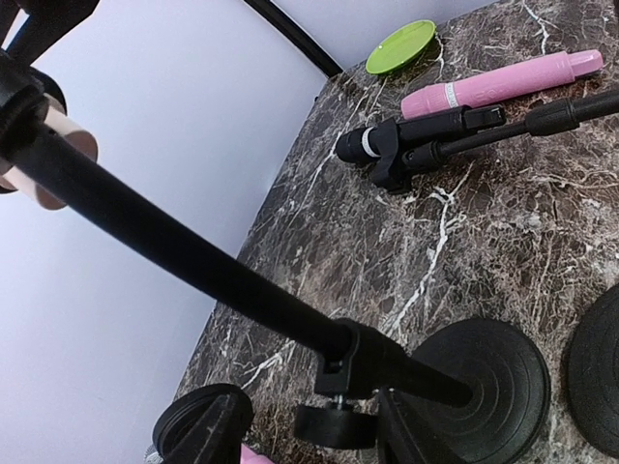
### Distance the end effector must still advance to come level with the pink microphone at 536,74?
~0.219 metres

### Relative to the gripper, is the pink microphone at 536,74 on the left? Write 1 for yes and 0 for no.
0

